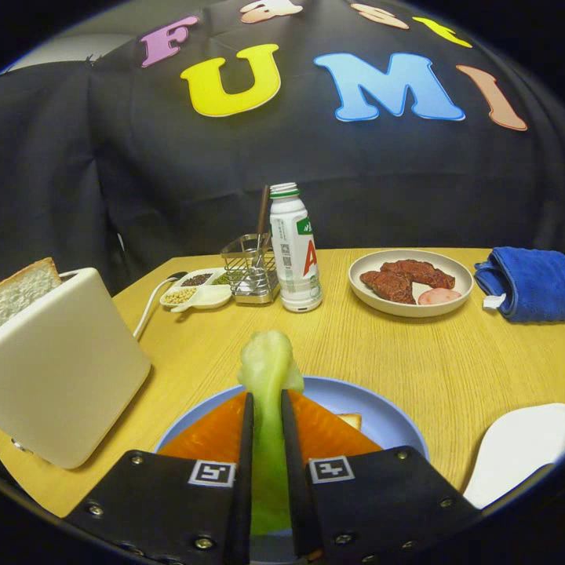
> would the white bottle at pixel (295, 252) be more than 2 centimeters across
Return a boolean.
true
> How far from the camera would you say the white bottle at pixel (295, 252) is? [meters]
Around 0.335 meters.
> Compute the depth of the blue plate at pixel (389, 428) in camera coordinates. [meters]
Maybe 0.154 meters.
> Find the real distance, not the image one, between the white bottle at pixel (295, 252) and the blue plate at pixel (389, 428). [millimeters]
The distance is about 262 millimeters.
